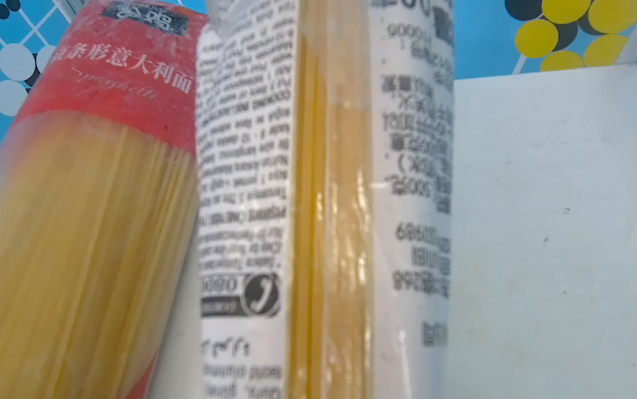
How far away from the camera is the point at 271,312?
0.215 feet

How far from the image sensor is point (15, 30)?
54.3cm

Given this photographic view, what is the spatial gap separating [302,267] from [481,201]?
114 millimetres

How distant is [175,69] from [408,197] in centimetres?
15.2

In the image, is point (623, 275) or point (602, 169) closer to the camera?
point (623, 275)

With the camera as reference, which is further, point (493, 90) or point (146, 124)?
point (493, 90)

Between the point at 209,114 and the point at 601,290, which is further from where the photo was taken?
the point at 601,290

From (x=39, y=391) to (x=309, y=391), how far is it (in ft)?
0.27

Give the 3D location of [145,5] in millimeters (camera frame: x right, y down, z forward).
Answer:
(-88, -92, 206)

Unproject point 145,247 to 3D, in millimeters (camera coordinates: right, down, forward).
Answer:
(-62, 16, 138)

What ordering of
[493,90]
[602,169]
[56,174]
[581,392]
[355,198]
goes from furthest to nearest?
[493,90]
[602,169]
[56,174]
[581,392]
[355,198]

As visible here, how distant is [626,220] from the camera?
14.6cm

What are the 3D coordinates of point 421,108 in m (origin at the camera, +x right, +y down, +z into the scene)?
(0.019, -0.016, 0.073)

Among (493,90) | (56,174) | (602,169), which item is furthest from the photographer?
(493,90)

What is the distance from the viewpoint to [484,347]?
127 millimetres

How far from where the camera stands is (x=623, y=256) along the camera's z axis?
13.9cm

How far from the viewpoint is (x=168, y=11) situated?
206 millimetres

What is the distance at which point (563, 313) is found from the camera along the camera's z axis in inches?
5.12

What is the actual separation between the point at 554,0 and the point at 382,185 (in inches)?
12.84

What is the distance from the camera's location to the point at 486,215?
155 mm

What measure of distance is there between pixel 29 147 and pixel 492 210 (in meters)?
0.17

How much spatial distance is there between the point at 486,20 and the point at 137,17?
0.928ft

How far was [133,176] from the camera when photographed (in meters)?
0.15
